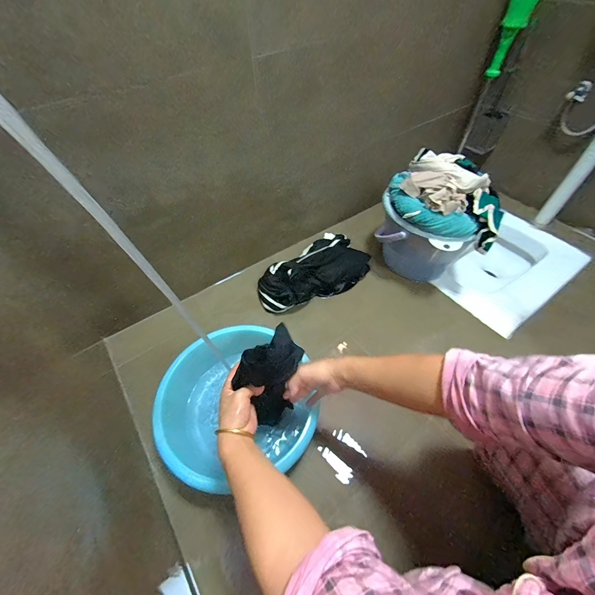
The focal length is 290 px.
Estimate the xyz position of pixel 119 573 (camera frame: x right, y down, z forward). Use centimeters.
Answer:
(-26.8, 41.5, 43.9)

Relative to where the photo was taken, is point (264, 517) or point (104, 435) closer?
point (264, 517)

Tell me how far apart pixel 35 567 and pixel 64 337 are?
48.2cm

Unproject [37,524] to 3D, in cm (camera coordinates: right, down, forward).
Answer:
(-36.6, 31.9, 41.0)

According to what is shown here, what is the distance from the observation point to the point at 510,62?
89.0 cm

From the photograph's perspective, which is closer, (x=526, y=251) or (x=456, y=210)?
(x=456, y=210)

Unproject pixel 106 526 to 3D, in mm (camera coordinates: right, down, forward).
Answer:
(-317, 379, 483)

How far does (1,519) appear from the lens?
15.16 inches

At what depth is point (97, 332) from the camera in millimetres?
781

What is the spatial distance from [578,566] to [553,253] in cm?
121.6

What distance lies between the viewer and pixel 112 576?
42.9 centimetres

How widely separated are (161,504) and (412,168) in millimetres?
1000

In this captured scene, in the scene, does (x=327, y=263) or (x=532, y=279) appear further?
(x=532, y=279)

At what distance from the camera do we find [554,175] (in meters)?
1.073

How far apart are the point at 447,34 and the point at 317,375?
106.7 cm

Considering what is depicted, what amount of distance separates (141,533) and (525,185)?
1.597 metres

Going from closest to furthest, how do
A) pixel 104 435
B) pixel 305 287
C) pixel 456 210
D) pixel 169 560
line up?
pixel 169 560 → pixel 104 435 → pixel 456 210 → pixel 305 287

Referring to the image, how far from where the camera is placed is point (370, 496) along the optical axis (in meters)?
0.651

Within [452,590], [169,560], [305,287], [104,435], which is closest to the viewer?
[452,590]

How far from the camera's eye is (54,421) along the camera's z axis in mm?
577

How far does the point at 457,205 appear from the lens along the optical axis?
71.7cm

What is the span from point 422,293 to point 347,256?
0.281 meters
